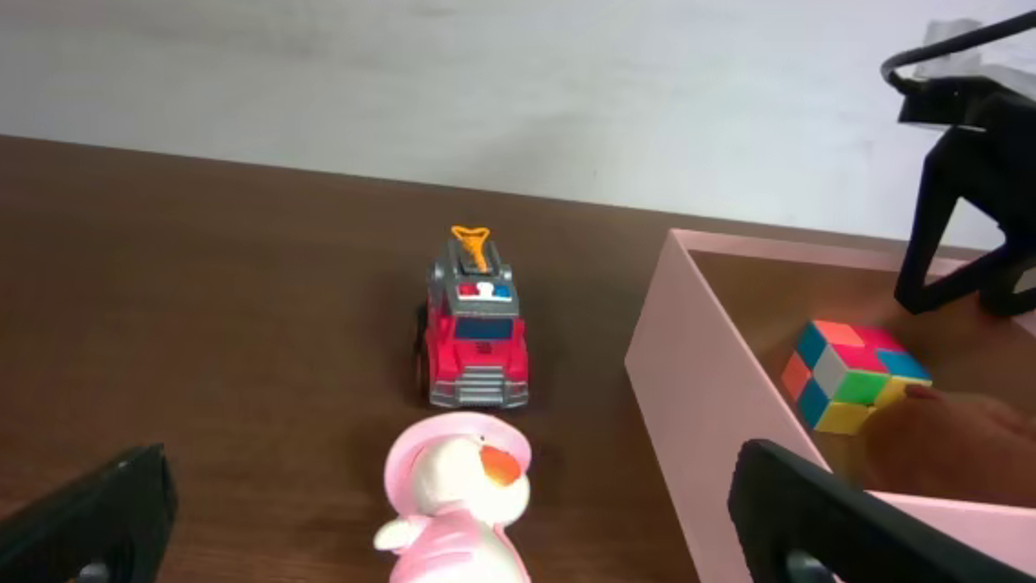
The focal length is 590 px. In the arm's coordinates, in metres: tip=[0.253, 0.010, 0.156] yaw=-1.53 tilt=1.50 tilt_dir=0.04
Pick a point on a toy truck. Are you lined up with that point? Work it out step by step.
Toy truck: pixel (468, 336)
Going straight down, the gripper lands: below the image
Gap right in the image ≈ 0.020 m
Gap up in the image ≈ 0.191 m
Image right, in the arm's axes = (cos(yaw), sin(yaw)) = (cos(-1.53), sin(-1.53)) = (0.041, -0.999)
Image up, in the arm's axes = (-sin(yaw), cos(yaw)) = (0.999, 0.041)
Move = gap right × image right + gap up × image up = 0.020 × (0.041, -0.999) + 0.191 × (0.999, 0.041) = (0.192, -0.012) m
Goal = tip + move = (0.253, 0.010) + (0.192, -0.012) = (0.445, -0.002) m
Distance to move = √(0.192² + (-0.012)²) = 0.192 m
Lined up (within 0.02 m)? 0.192 ≥ 0.02, so no
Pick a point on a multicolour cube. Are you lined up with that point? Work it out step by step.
Multicolour cube: pixel (849, 372)
Going straight down, the gripper lands: below the image
Gap right in the image ≈ 0.243 m
Gap up in the image ≈ 0.199 m
Image right, in the arm's axes = (cos(yaw), sin(yaw)) = (cos(-1.53), sin(-1.53)) = (0.041, -0.999)
Image up, in the arm's axes = (-sin(yaw), cos(yaw)) = (0.999, 0.041)
Move = gap right × image right + gap up × image up = 0.243 × (0.041, -0.999) + 0.199 × (0.999, 0.041) = (0.209, -0.235) m
Goal = tip + move = (0.253, 0.010) + (0.209, -0.235) = (0.462, -0.225) m
Distance to move = √(0.209² + (-0.235)²) = 0.314 m
Lined up (within 0.02 m)? 0.314 ≥ 0.02, so no
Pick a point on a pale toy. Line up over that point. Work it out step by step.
Pale toy: pixel (461, 454)
Going straight down, the gripper lands: below the image
Gap right in the image ≈ 0.017 m
Gap up in the image ≈ 0.112 m
Image right, in the arm's axes = (cos(yaw), sin(yaw)) = (cos(-1.53), sin(-1.53)) = (0.041, -0.999)
Image up, in the arm's axes = (-sin(yaw), cos(yaw)) = (0.999, 0.041)
Move = gap right × image right + gap up × image up = 0.017 × (0.041, -0.999) + 0.112 × (0.999, 0.041) = (0.113, -0.012) m
Goal = tip + move = (0.253, 0.010) + (0.113, -0.012) = (0.366, -0.002) m
Distance to move = √(0.113² + (-0.012)²) = 0.114 m
Lined up to begin with (within 0.02 m)? 0.114 ≥ 0.02, so no
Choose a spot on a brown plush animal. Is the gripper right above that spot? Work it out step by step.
Brown plush animal: pixel (947, 443)
Going straight down, the gripper lands: below the image
Gap right in the image ≈ 0.271 m
Gap up in the image ≈ 0.152 m
Image right, in the arm's axes = (cos(yaw), sin(yaw)) = (cos(-1.53), sin(-1.53)) = (0.041, -0.999)
Image up, in the arm's axes = (-sin(yaw), cos(yaw)) = (0.999, 0.041)
Move = gap right × image right + gap up × image up = 0.271 × (0.041, -0.999) + 0.152 × (0.999, 0.041) = (0.163, -0.264) m
Goal = tip + move = (0.253, 0.010) + (0.163, -0.264) = (0.416, -0.254) m
Distance to move = √(0.163² + (-0.264)²) = 0.310 m
Lined up (within 0.02 m)? 0.310 ≥ 0.02, so no
